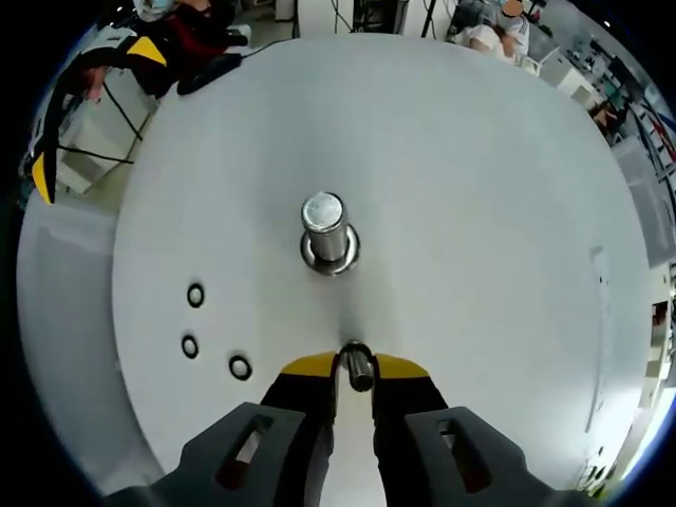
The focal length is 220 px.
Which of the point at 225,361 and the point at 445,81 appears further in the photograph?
the point at 445,81

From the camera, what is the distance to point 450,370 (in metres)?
0.134

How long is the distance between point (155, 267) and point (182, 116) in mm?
210

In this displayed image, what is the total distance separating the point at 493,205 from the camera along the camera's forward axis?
163 mm

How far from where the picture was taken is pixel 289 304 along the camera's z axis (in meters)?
0.145

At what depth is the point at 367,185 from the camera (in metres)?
0.165

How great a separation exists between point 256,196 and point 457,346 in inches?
7.48

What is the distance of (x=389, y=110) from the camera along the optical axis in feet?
0.611

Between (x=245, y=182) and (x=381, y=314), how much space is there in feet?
0.489

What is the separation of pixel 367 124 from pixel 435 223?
0.112 m

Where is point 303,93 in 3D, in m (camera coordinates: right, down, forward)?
(-0.046, -0.180, 0.193)

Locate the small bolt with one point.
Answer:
(357,365)

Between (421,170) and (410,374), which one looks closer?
(410,374)

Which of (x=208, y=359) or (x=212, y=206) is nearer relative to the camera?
(x=208, y=359)

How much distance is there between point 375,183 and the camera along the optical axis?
165 mm

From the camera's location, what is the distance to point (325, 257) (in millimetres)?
125

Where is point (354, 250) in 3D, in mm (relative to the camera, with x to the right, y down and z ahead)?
(5, -5, 136)

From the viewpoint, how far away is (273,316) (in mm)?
143
